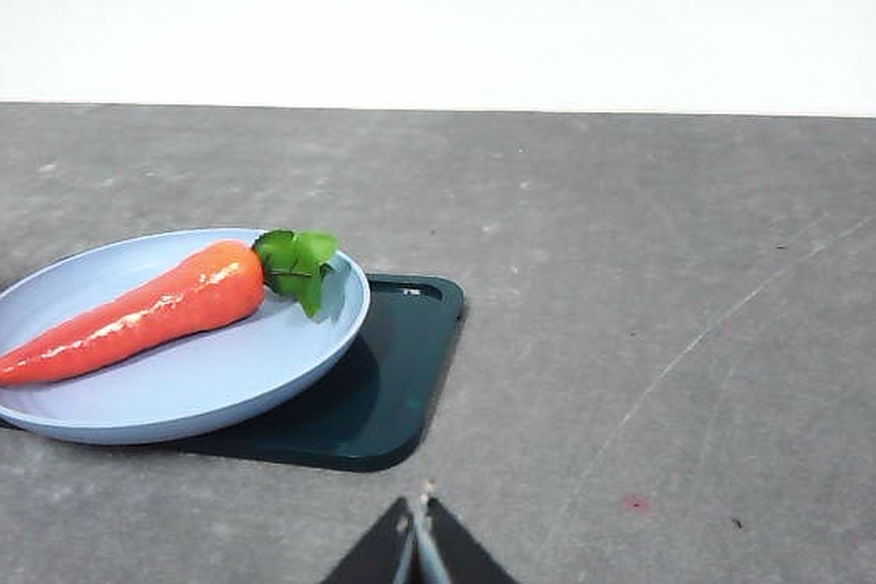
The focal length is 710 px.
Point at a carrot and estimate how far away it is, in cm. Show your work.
Location: (211, 292)
Endpoints: (25, 382), (261, 264)
Size in the image = √((261 − 25)² + (382 − 264)²) = 264 px
Real size ≈ 12.7 cm
Distance = focal length × real size ÷ size in the image = 710 × 12.7 ÷ 264 = 34.2 cm
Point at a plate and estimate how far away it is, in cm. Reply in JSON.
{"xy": [207, 380], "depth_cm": 35.3}
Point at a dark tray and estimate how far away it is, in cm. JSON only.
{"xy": [359, 420], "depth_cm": 32.6}
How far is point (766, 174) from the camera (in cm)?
55.6
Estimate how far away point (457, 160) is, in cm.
61.4
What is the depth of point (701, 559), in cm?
26.2
